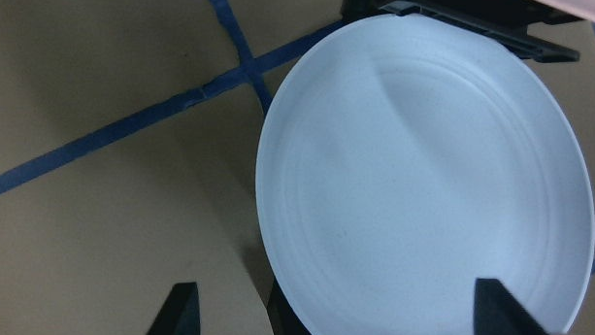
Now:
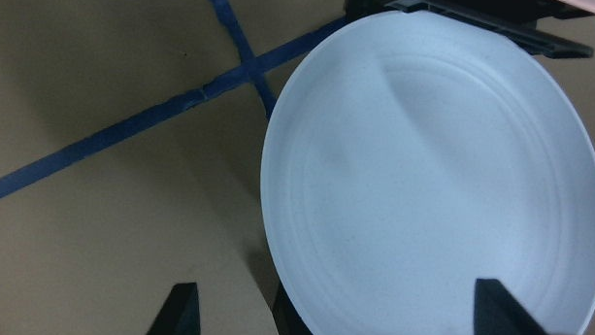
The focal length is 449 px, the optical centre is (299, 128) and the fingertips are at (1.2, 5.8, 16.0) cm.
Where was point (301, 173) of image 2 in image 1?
[292, 172]
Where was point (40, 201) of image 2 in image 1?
[43, 195]
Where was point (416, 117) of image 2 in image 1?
[409, 118]
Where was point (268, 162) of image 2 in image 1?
[263, 159]
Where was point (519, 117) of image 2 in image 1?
[510, 120]
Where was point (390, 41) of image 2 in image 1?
[384, 43]
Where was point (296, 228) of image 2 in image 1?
[287, 225]
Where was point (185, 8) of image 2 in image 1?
[186, 9]
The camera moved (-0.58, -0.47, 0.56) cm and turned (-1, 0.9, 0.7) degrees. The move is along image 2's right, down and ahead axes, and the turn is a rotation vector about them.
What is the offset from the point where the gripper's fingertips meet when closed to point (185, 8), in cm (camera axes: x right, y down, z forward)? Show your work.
Same point in image 1: (186, 9)
Lens distortion: small
Without the rotation = (186, 9) rotated by (1, -0.9, -0.7) degrees = (176, 2)
Disparity in x = 176 − 185 = -9 px, too small to triangulate
Depth ≈ 24.2 cm
Right of the camera = (x − centre x) × depth / focal length = (185 − 299) × 24.2 / 449 = -6.1 cm
Down from the camera = (y − centre y) × depth / focal length = (8 − 128) × 24.2 / 449 = -6.5 cm
Offset = (right, down, depth) − fingertips = (-6.1, -6.5, 24.2) − (1.2, 5.8, 16.0) = (-7.3, -12.3, 8.2) cm
Between the fingers? no
